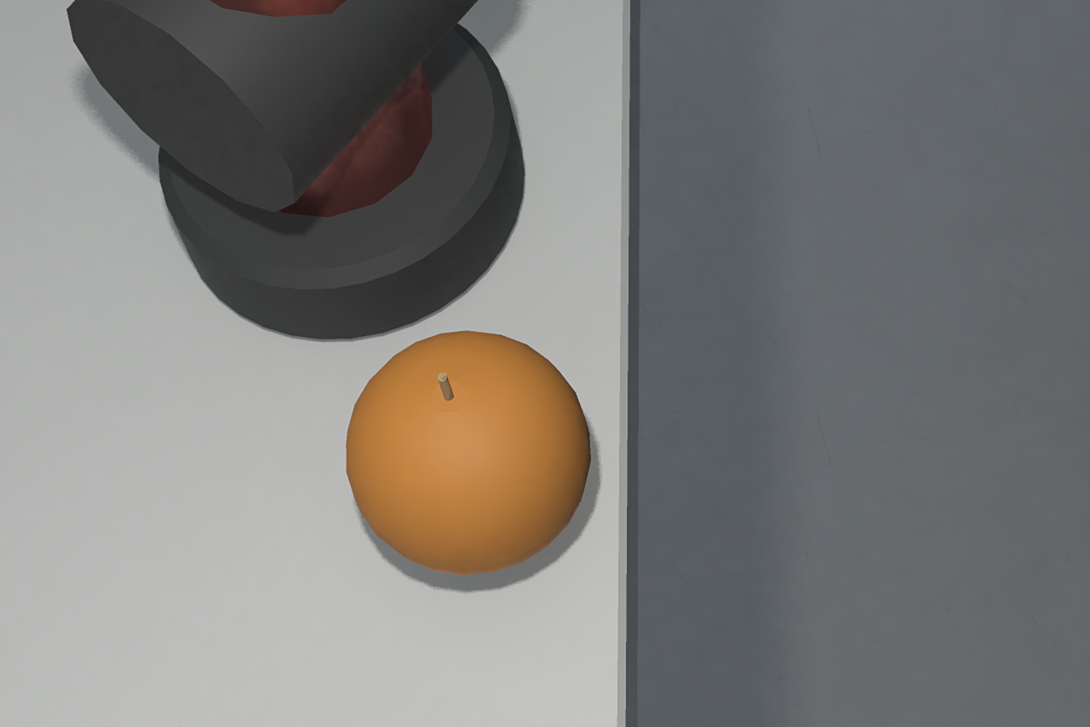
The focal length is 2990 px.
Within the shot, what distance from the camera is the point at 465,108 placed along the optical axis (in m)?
0.84

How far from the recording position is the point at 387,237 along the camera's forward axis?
2.706 feet

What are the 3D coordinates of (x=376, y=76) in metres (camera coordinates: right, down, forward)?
(-0.044, -0.075, 0.775)

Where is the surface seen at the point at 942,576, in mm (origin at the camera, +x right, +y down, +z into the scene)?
(236, 127, 1774)

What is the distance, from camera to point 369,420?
0.78 meters

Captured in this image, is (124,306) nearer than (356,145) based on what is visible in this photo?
No

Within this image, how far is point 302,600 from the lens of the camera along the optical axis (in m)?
0.81

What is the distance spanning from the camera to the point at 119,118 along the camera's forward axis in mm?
903

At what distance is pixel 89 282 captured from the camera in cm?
87.4

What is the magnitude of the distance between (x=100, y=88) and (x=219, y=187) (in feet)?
0.38

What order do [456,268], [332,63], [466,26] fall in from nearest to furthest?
1. [332,63]
2. [456,268]
3. [466,26]

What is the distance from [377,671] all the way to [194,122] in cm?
15.4

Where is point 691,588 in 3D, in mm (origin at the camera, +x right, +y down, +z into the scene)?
(88, 135, 1794)

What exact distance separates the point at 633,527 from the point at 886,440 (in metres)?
1.01

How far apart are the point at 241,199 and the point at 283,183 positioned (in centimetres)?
3.5

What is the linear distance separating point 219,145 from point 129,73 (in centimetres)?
3.1

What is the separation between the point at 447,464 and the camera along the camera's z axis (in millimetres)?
761

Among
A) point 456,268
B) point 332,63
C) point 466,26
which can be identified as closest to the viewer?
point 332,63

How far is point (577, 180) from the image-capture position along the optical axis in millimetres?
868

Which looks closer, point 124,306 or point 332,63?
point 332,63

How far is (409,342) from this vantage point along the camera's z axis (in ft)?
2.78

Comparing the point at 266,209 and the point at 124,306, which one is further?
the point at 124,306

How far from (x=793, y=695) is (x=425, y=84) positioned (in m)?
0.97
